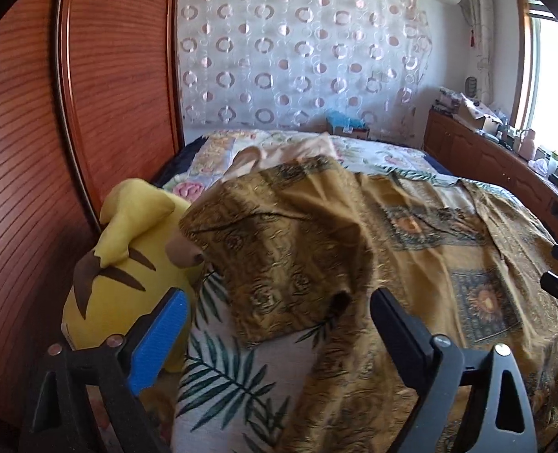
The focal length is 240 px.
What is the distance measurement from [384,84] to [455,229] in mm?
1986

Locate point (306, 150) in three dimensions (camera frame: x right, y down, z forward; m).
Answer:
(0.038, -0.104, 0.321)

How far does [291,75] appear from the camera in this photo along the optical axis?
1.693 metres

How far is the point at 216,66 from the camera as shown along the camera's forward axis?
1.616m

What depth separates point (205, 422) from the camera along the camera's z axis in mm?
107

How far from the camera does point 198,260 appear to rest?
0.730ft

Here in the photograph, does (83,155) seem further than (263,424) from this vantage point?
Yes

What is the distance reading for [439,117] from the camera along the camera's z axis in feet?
5.477

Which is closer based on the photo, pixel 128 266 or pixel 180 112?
pixel 128 266

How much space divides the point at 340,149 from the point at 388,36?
1.329 m

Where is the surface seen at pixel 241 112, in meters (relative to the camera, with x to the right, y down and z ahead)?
(-0.316, -0.965, 1.872)

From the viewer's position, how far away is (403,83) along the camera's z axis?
1646 mm

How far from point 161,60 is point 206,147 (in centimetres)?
48.2

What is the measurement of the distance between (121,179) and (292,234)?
717mm

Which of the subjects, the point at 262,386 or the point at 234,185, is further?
the point at 234,185

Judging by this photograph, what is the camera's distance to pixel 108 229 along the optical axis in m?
0.309

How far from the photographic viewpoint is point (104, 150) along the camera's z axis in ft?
1.809

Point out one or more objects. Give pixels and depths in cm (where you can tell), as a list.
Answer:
- reddish wooden wardrobe (29, 198)
- bed (245, 359): 14.7 cm
- shirt (421, 261): 22.1 cm
- yellow plush toy (123, 277): 28.9 cm
